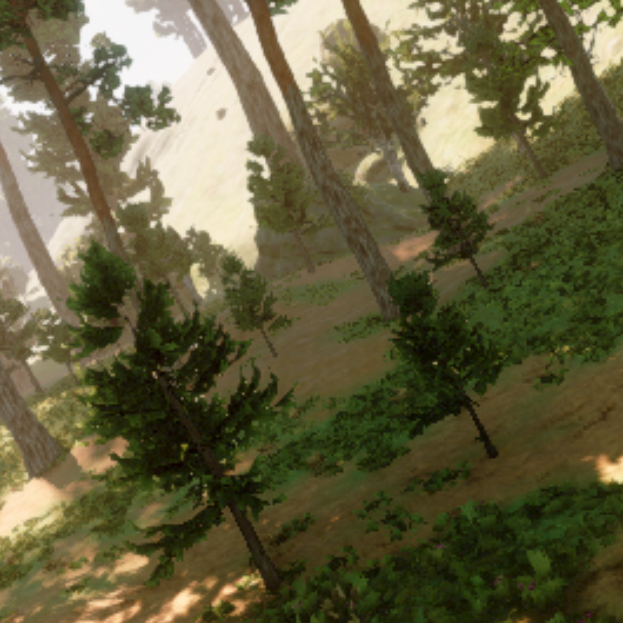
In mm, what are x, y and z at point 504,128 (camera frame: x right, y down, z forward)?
(7178, -6832, 27959)

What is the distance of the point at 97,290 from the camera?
11.8 m

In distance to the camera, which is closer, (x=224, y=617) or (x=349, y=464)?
(x=224, y=617)

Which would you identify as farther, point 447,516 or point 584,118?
point 584,118

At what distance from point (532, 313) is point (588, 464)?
814 centimetres

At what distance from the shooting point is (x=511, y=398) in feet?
51.6

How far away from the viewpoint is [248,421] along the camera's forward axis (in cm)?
1199

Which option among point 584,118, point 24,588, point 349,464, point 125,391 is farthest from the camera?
point 584,118

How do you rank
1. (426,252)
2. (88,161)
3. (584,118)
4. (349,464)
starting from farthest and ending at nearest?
(584,118) > (426,252) > (88,161) > (349,464)

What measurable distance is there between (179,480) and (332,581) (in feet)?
9.55

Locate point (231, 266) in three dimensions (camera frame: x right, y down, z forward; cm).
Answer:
(-263, -147, 2474)

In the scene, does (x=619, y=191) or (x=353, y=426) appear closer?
(x=353, y=426)

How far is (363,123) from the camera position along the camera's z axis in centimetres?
3621

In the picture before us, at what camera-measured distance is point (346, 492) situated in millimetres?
15118

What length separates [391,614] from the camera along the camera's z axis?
1001 centimetres

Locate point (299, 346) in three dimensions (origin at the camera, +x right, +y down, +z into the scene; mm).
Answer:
(-399, 1191, 25506)

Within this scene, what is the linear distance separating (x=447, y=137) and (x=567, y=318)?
25.7 metres

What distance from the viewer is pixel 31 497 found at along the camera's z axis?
2394 cm

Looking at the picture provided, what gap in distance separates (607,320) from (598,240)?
360cm

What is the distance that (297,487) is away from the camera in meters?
16.7

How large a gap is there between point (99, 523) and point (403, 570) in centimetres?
1155

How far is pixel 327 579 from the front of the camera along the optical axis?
1191 centimetres

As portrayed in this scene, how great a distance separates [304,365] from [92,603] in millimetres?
10428
